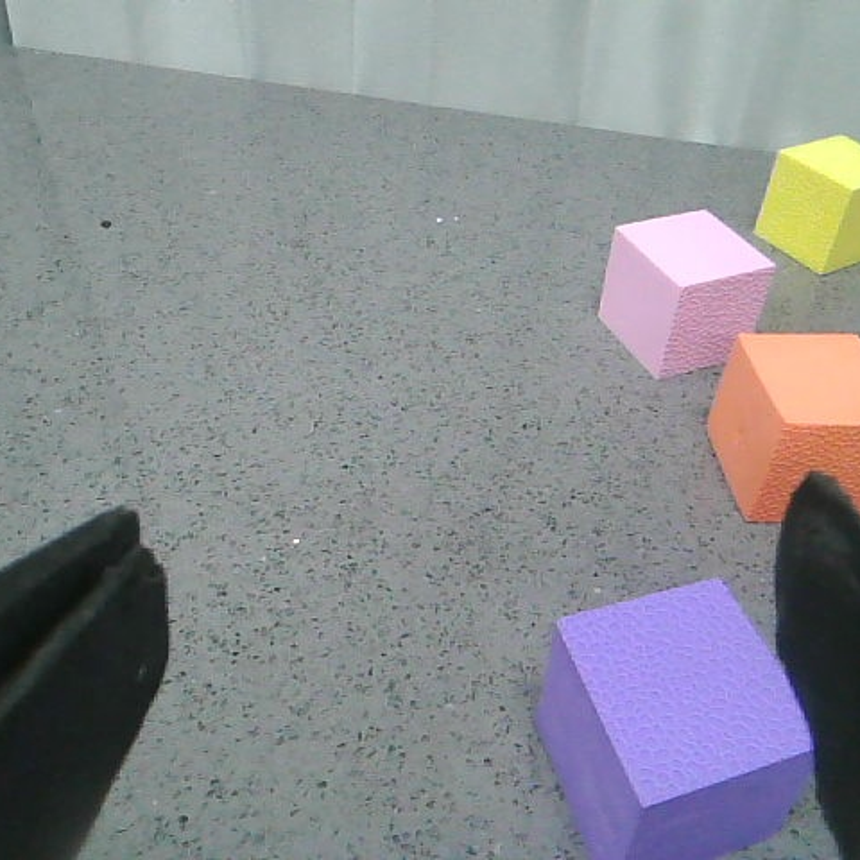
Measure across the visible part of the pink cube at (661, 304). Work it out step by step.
True span ≈ 8.3 cm
Endpoints: (623, 345), (731, 230)
Apparent span = √((731 − 623)² + (345 − 230)²) = 158 px
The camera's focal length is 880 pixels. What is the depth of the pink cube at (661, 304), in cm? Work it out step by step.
Depth = focal length × true span / apparent span = 880 × 8.3 / 158 = 46.2 cm
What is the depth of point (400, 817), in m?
0.281
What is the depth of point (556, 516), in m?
0.384
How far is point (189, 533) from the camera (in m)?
0.360
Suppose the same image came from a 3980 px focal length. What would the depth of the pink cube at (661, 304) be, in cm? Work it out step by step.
Depth = focal length × true span / apparent span = 3980 × 8.3 / 158 = 209.1 cm
